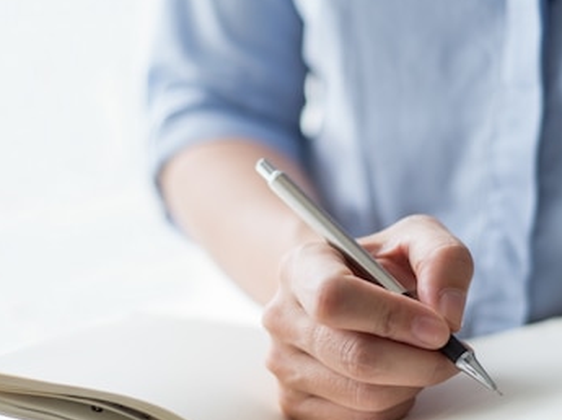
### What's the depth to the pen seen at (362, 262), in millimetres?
roughly 603 millimetres

